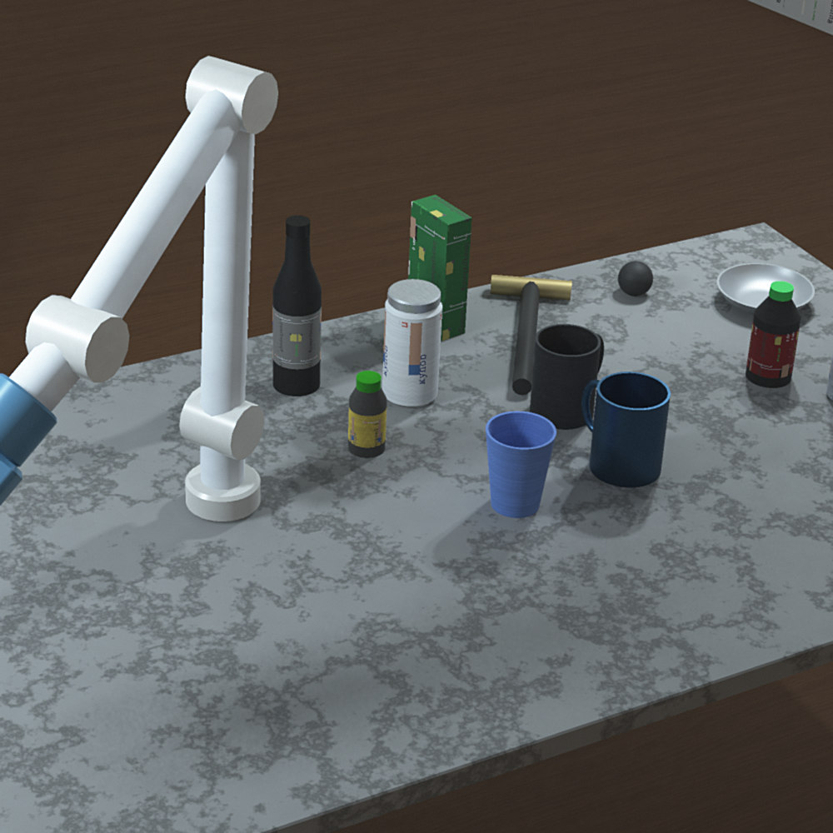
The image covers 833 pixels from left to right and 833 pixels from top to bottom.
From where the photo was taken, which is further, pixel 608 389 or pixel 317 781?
pixel 608 389

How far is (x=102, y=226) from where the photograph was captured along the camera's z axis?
441.1 centimetres

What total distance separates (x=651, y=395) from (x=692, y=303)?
40.8cm

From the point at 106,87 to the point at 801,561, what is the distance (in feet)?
10.222

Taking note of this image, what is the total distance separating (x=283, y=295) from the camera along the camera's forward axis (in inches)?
99.00

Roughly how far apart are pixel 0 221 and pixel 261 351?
6.228 feet

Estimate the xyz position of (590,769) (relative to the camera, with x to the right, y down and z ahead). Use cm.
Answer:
(25.4, 51.5, 300.7)

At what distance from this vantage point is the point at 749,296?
9.344 ft

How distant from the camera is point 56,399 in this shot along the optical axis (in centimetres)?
191.4

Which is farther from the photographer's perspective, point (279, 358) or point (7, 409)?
point (279, 358)

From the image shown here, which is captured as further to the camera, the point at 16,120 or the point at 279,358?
the point at 16,120

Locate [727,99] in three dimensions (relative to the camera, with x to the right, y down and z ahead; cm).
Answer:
(77.5, -78.9, 512.5)

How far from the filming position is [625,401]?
8.118 ft

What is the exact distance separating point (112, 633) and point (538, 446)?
1.706 ft

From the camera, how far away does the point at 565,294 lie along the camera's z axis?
2811mm

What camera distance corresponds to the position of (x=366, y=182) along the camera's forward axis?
464.1 cm

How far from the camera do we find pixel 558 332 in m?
2.558
